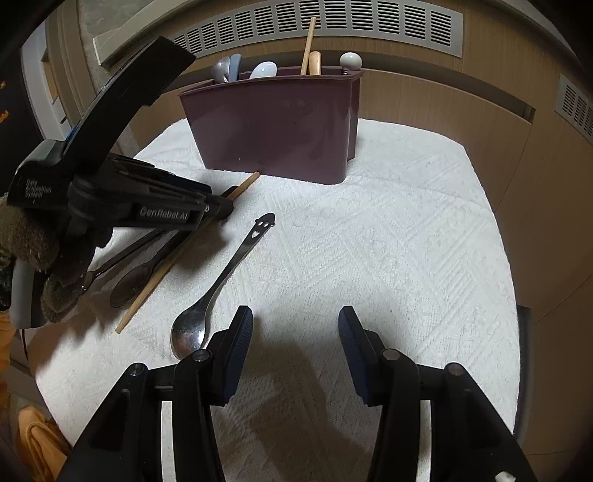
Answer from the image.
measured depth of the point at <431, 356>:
0.11 meters.
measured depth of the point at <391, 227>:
0.17 meters.
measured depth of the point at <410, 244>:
0.16 meters.
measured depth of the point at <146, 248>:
0.19 meters.
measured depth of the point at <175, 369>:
0.07 meters.
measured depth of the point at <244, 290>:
0.15 meters.
